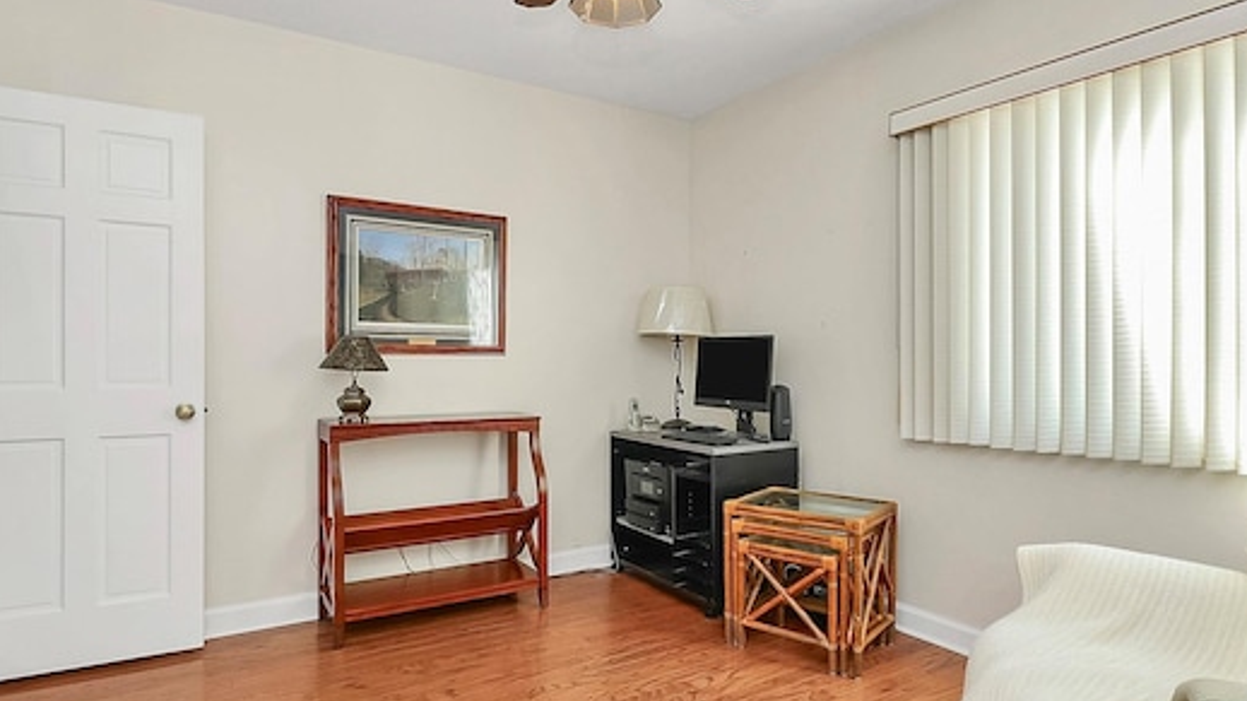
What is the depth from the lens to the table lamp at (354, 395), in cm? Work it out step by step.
Edges: (354, 335), (354, 422)
True size across the view ~ 36.0 cm
Size in pixels = 422 - 335 = 87 px
Focal length ~ 710 px
Depth = focal length * true size / size in pixels = 710 * 36.0 / 87 = 293.8 cm
